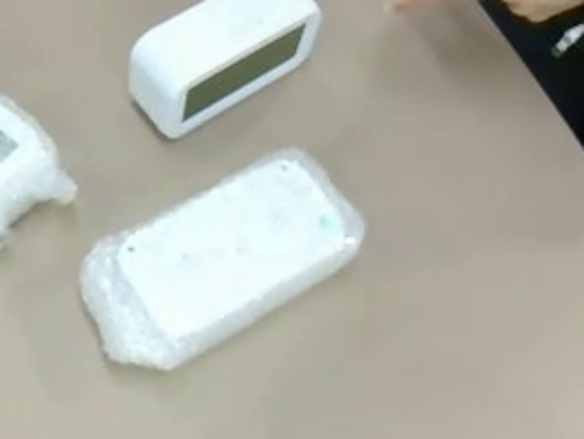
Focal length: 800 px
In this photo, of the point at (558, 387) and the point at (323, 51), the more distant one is the point at (323, 51).
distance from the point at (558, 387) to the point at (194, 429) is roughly 240mm
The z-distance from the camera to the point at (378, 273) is 528mm.
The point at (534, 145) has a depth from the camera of 593mm.
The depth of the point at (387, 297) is 520mm.
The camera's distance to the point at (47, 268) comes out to 501mm.
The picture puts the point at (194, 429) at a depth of 466mm.
